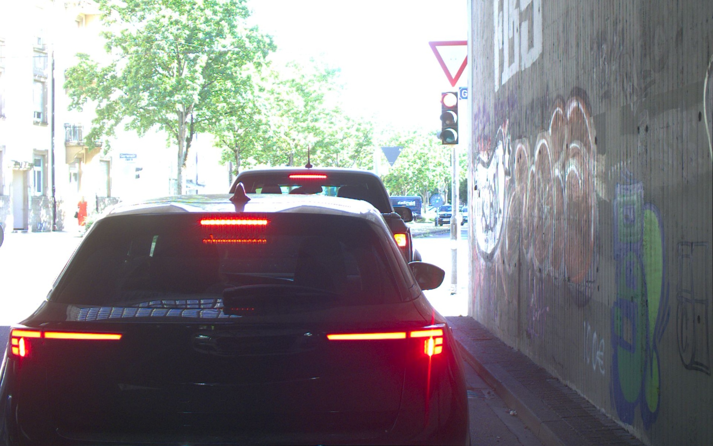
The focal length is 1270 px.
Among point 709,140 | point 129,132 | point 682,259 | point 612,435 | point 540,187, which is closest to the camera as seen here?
point 709,140

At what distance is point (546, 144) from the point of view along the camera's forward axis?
36.2 ft

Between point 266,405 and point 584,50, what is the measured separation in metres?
5.78

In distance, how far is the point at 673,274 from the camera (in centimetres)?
699

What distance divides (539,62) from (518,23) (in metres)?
1.27

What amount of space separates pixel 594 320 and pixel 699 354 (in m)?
2.65

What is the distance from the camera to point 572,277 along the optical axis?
983cm

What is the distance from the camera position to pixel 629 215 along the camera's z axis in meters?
7.98

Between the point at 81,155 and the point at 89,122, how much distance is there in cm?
258

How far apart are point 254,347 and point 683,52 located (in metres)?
3.43

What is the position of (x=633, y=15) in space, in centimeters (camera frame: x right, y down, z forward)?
(170, -123, 774)

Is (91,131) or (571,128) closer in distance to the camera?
(571,128)

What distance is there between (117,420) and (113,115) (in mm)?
55822

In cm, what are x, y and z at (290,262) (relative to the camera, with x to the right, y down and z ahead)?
(-24, 17, 480)

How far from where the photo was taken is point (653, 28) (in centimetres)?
738

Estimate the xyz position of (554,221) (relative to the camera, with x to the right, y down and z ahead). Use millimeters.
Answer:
(1688, 26, 10701)

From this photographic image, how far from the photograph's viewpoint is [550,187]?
10899mm

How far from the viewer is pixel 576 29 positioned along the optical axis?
9.66 meters

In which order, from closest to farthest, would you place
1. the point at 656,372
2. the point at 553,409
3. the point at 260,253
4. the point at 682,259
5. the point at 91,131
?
1. the point at 260,253
2. the point at 682,259
3. the point at 656,372
4. the point at 553,409
5. the point at 91,131

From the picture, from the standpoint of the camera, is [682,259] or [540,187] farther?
[540,187]

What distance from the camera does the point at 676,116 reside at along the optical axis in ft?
22.6

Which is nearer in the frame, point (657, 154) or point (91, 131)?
point (657, 154)

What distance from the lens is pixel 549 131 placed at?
10838mm
